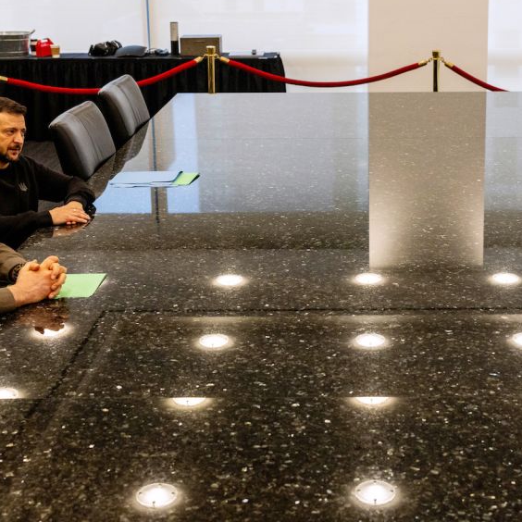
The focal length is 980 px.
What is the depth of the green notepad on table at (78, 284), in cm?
188.6
